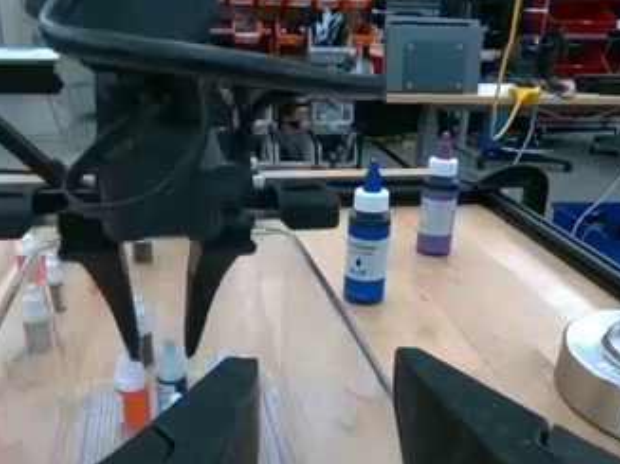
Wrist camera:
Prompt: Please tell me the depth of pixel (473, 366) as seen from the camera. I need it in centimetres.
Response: 42.6

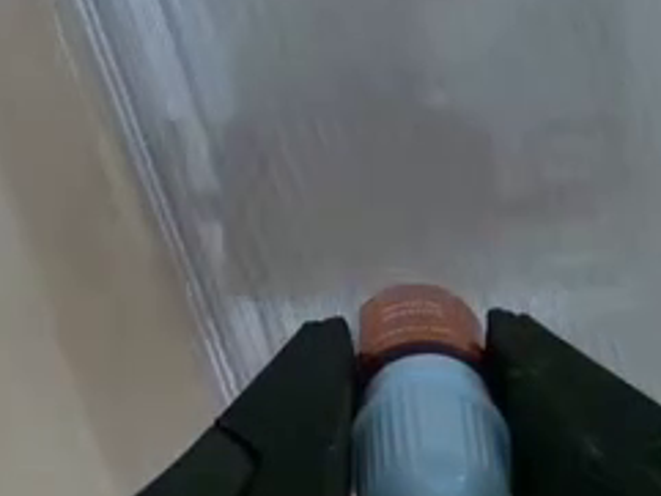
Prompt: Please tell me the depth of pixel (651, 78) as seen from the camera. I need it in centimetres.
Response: 14.9

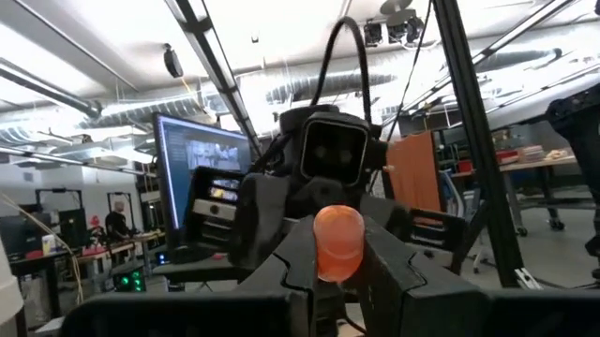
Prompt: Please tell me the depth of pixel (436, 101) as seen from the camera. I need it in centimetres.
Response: 543.1

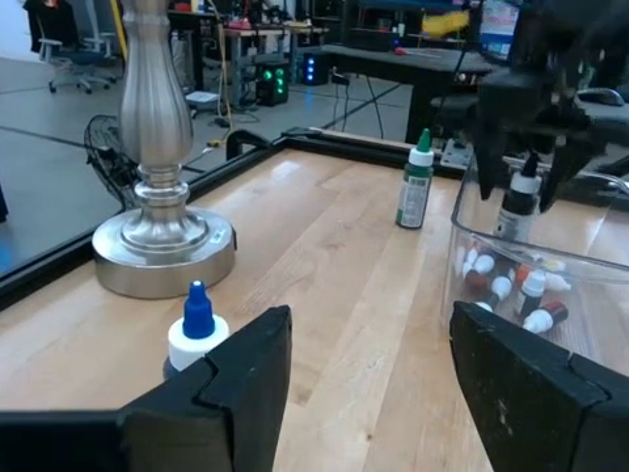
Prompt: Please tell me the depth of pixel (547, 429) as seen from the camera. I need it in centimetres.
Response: 6.5

